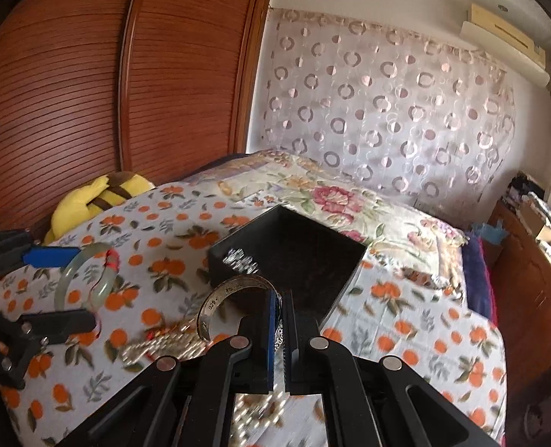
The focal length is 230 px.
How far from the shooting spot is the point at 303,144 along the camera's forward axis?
2.113 metres

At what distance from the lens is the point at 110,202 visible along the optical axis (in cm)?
49.8

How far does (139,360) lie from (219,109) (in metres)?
1.238

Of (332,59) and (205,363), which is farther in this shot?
(332,59)

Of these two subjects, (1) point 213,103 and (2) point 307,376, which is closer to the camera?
(2) point 307,376

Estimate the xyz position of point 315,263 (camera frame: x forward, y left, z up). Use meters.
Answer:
(0.287, -0.050, -0.050)

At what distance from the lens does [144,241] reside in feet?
0.965

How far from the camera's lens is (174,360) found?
6.4 cm

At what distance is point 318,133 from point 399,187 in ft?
2.864

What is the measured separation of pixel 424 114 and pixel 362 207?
46.83 inches

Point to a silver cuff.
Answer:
(219, 294)

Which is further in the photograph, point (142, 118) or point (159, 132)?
point (159, 132)

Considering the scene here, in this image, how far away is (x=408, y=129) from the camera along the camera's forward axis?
158.9cm

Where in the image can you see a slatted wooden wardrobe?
[90,97]

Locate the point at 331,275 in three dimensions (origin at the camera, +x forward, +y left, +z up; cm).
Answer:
(27.3, -6.8, -6.3)

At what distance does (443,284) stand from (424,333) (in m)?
0.540

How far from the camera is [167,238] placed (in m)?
0.307

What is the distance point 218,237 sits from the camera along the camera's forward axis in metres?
0.324

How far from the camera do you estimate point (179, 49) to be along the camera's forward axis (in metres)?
0.724
